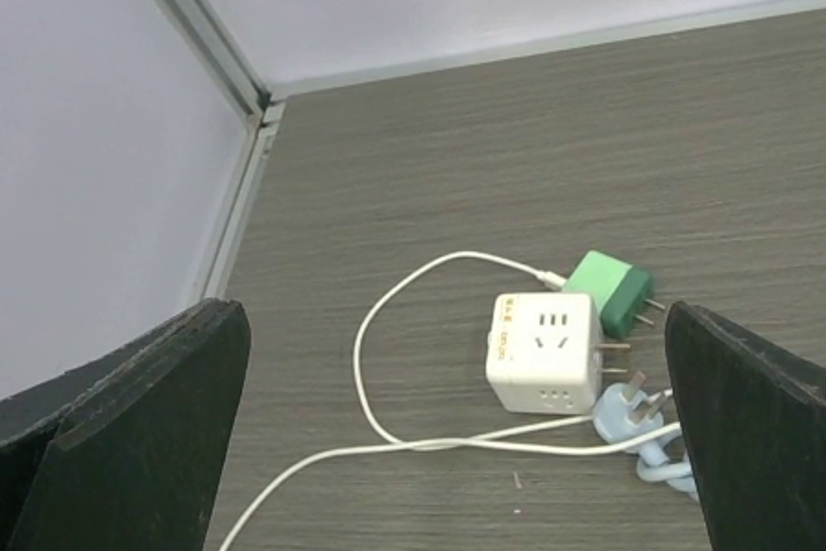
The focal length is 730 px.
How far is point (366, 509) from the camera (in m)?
0.430
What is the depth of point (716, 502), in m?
0.121
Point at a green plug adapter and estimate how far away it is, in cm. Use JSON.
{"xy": [621, 287], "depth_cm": 43.9}
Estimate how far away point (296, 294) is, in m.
0.544
